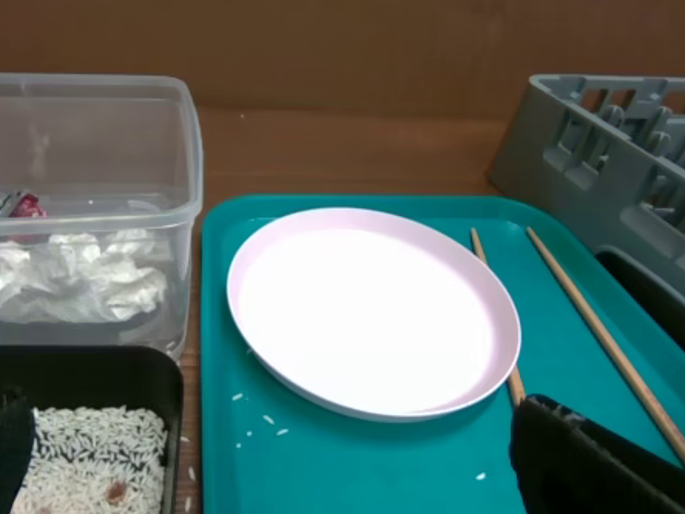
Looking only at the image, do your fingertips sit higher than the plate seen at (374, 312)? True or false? False.
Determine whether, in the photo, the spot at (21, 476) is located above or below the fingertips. In the photo, the spot at (21, 476) is below the fingertips.
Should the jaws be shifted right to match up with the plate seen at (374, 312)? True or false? True
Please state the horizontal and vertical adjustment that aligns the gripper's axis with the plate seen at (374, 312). You'd move 6.6 centimeters to the right and 11.9 centimeters down.
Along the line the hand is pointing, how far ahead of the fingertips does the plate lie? Looks like 20.7 centimeters.
